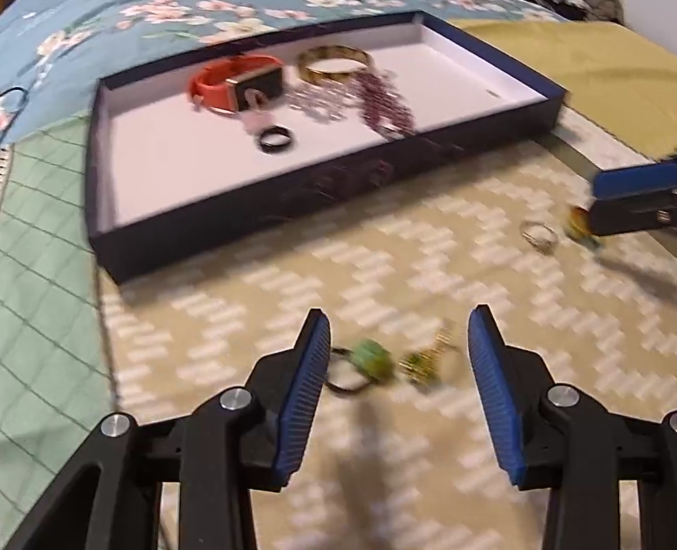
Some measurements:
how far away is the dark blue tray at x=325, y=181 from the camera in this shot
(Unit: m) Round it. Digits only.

0.19

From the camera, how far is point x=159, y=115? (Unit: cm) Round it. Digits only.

27

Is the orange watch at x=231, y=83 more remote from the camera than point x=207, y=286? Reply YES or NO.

YES.

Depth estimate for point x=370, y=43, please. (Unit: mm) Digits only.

334

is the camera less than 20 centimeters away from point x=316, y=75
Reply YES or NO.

NO.

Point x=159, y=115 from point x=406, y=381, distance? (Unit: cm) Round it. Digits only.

25

